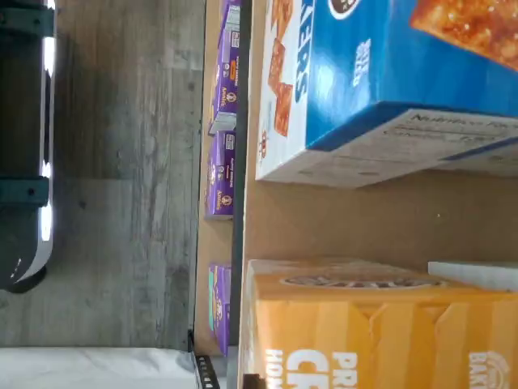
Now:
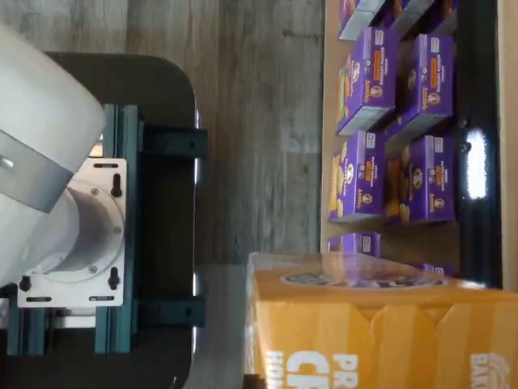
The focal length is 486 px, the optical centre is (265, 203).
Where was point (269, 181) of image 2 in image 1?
[153, 97]
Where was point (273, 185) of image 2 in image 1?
[157, 101]
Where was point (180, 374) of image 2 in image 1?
[25, 256]
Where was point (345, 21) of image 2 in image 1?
out of view
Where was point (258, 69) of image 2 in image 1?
out of view
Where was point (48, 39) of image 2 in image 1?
out of view
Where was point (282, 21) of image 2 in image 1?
out of view
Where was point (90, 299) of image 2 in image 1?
out of view
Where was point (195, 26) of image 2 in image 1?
out of view
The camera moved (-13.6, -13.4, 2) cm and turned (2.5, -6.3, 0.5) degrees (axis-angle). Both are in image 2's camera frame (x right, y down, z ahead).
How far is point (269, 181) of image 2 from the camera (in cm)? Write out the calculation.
In image 1: (153, 97)
Lens distortion: small
Corrected for the turn = (153, 97) rotated by (-2.5, 6.3, -0.5) degrees = (208, 122)
Shift in x = 208 - 269 = -61 px
Pixels from centre = 208 - 265 = -57 px
Depth = (focal length * move right - pixels from centre * move ahead) / shift = (486 * (-13.6) - (-57) * 2) / (-61) = (-6609.6 - (-114)) / (-61) = -6495.6 / (-61) = 106.5 cm
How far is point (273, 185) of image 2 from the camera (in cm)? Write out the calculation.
In image 1: (157, 101)
Lens distortion: small
Corrected for the turn = (157, 101) rotated by (-2.5, 6.3, -0.5) degrees = (212, 125)
Shift in x = 212 - 273 = -61 px
Pixels from centre = 212 - 265 = -53 px
Depth = (focal length * move right - pixels from centre * move ahead) / shift = (486 * (-13.6) - (-53) * 2) / (-61) = (-6609.6 - (-106)) / (-61) = -6503.6 / (-61) = 106.6 cm
